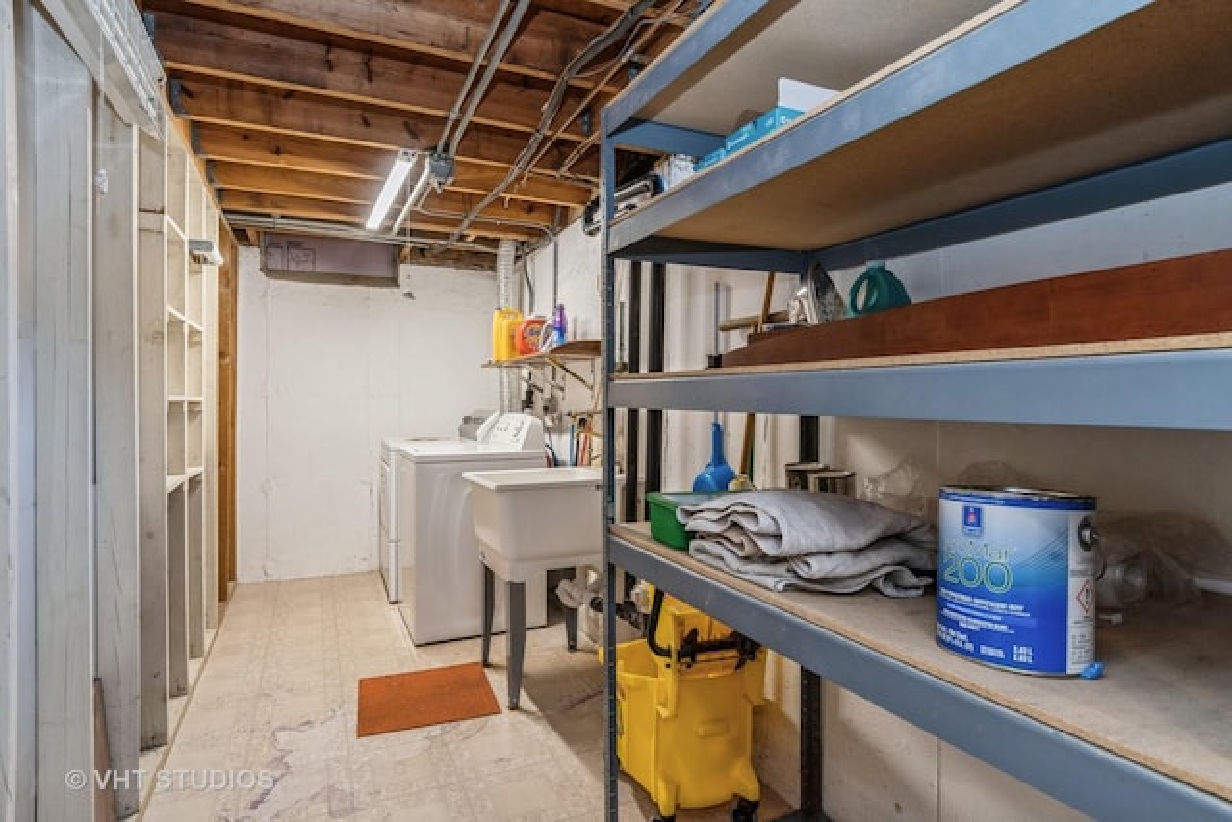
Question: Find the distance between the folded gray blanket and the camera. A rough figure will do. Write numbers in words.
Answer: ninety-eight centimetres

Question: Looking at this photo, what's the depth of the paint bucket at [1017, 578]? A rough figure will do. Write numbers in words.
Answer: seventy-six centimetres

Question: pixel [1152, 216] or pixel [730, 703] nearer to camera
Answer: pixel [1152, 216]

